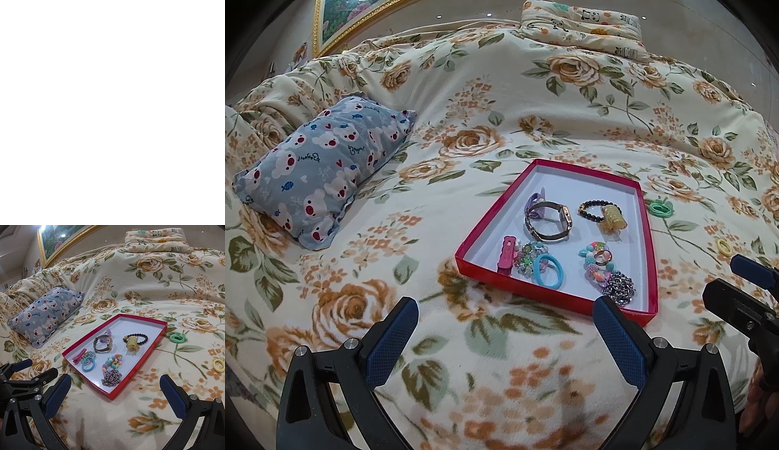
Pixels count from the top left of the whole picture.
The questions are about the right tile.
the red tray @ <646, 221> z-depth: 10 inches
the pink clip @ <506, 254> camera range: 9 inches
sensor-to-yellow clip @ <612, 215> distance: 10 inches
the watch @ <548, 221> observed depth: 12 inches
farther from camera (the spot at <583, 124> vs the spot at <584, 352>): the spot at <583, 124>
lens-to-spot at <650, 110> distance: 19 inches
